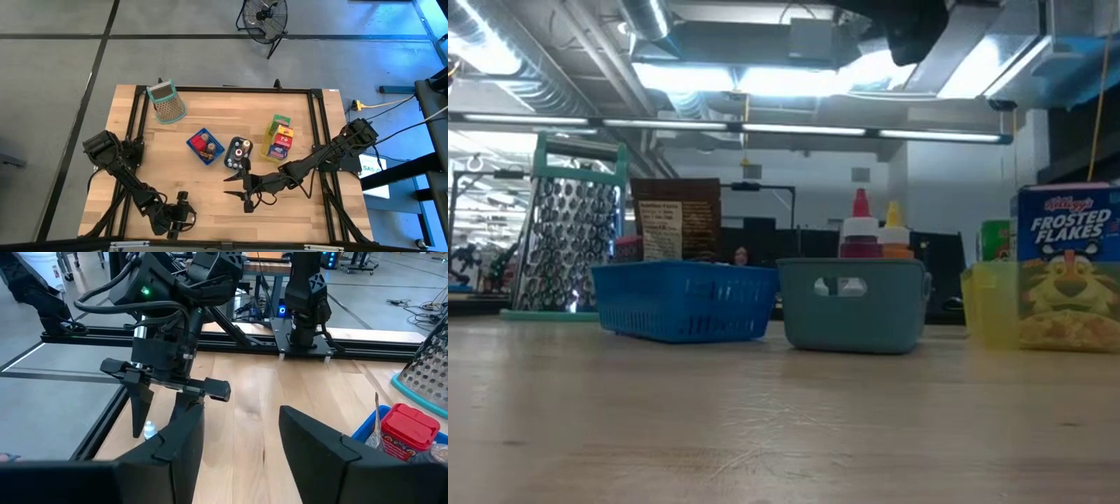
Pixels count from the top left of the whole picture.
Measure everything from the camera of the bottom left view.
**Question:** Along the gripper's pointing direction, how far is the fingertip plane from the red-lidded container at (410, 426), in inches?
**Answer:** 4.9 in.

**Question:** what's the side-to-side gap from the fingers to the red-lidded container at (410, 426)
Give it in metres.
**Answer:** Right: 0.202 m.

